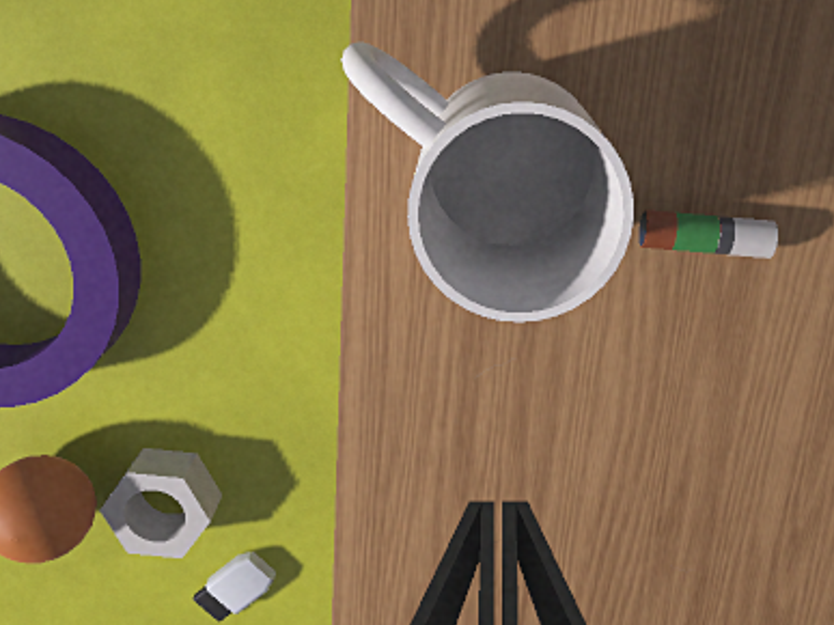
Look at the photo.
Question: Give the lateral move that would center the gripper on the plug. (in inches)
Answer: left 4.5 inches

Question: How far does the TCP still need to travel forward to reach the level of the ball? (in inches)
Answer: 6.8 inches

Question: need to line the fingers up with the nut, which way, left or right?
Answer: left

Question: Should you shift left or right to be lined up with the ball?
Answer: left

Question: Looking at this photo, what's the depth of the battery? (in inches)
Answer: 13.5 inches

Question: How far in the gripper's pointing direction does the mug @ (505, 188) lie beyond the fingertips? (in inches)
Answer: 9.1 inches

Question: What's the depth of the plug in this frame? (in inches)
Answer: 15.8 inches

